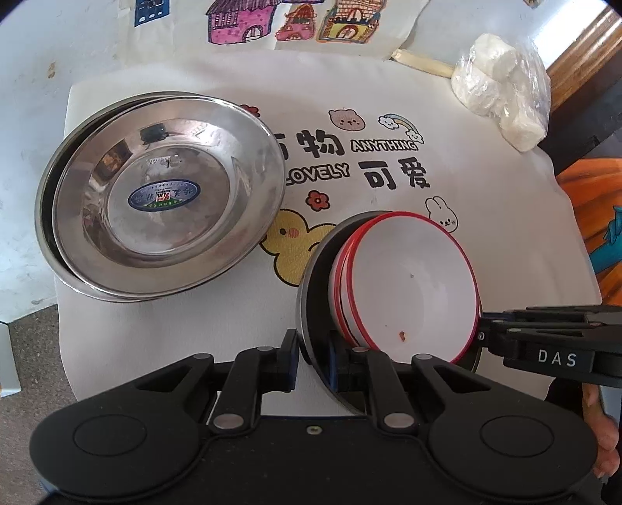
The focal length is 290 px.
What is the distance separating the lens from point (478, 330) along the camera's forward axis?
0.151m

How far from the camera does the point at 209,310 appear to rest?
6.68 inches

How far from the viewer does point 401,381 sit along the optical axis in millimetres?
87

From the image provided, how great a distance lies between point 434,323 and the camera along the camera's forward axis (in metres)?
0.161

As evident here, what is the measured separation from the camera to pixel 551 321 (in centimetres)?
14.2

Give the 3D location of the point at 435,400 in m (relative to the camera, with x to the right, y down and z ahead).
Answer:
(0.034, 0.037, 0.070)

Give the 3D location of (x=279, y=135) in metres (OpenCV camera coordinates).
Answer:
(-0.030, -0.115, 0.234)

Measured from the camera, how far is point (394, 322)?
0.154 metres

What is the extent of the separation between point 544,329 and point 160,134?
27.1cm

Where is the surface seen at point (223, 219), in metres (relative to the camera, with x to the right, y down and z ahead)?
(-0.057, -0.031, 0.176)

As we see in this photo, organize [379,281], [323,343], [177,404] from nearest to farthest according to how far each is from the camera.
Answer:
[177,404] → [323,343] → [379,281]

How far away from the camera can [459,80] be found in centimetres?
35.1

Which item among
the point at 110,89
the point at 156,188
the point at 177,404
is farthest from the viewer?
the point at 110,89

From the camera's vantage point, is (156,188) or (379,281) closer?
(379,281)

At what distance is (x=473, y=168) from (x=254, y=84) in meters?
0.279

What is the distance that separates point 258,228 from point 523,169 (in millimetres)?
468

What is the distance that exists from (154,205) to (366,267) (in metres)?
0.141

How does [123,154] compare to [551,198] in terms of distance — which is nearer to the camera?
[123,154]

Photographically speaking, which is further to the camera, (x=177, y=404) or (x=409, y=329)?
(x=409, y=329)

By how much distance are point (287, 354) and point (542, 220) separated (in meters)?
0.449

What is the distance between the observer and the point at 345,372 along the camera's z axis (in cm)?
9.7

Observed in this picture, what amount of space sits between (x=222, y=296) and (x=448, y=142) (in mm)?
323

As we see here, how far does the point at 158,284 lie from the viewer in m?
0.136
